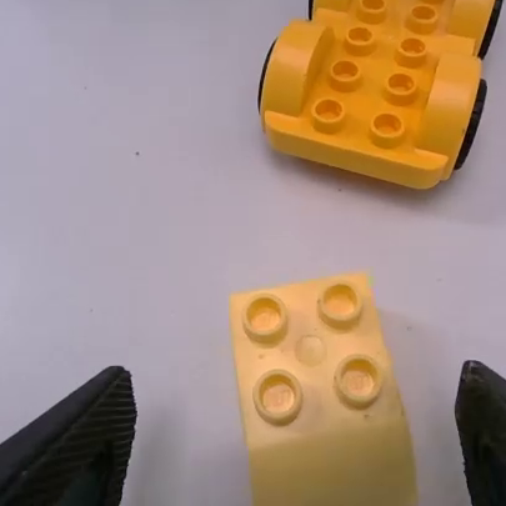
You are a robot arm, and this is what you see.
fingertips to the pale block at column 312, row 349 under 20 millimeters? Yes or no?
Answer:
yes
